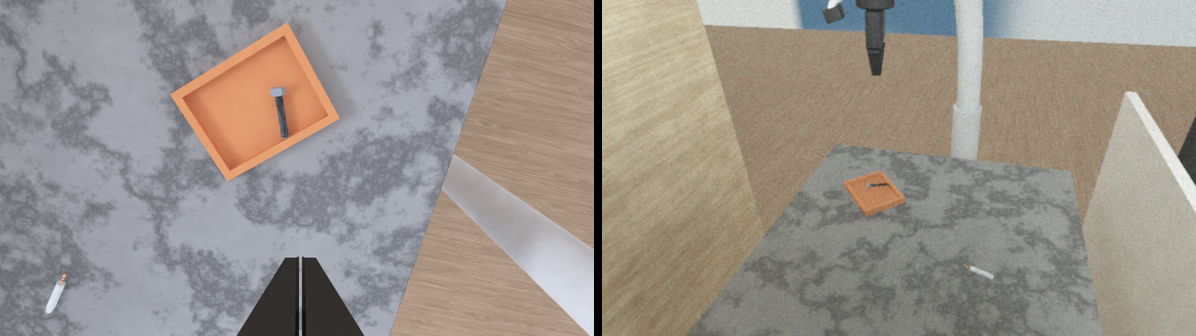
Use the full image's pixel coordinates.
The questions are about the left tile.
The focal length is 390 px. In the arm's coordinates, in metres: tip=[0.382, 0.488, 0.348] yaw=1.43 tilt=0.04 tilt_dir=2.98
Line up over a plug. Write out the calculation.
Plug: pixel (56, 294)
Where the gripper would land: (300, 123)
Error right in the image ≈ -0.266 m
Error up in the image ≈ -0.189 m
Image right, in the arm's axes = (cos(yaw), sin(yaw)) = (cos(1.43), sin(1.43)) = (0.140, 0.990)
Image up, in the arm's axes = (-sin(yaw), cos(yaw)) = (-0.990, 0.140)
Move = error right · image right + error up · image up = -0.266 · (0.140, 0.990) + (-0.189) · (-0.990, 0.140) = (0.150, -0.290) m
Target = tip + move = (0.382, 0.488) + (0.150, -0.290) = (0.532, 0.198) m
Distance to move = √(0.150² + (-0.290)²) = 0.326 m
Already lined up (within 0.02 m)? 0.326 ≥ 0.02, so no
